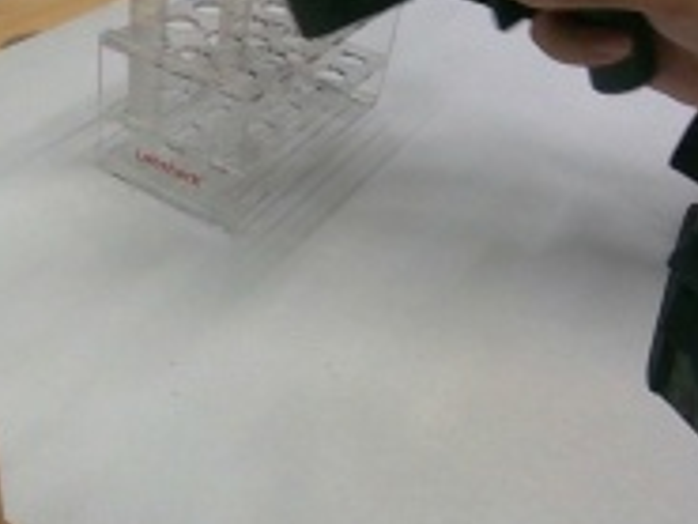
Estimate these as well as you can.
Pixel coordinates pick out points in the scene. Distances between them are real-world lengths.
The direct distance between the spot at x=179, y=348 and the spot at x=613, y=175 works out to 10.5in.
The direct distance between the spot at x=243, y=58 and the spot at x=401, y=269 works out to 4.6in.
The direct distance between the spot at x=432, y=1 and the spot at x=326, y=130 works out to 8.2in.
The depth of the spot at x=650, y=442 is 12.9in.
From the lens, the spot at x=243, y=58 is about 14.1in away.
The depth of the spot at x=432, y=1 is 24.1in.
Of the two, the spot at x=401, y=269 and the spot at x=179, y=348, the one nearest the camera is the spot at x=179, y=348.
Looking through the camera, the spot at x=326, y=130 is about 17.9in away.
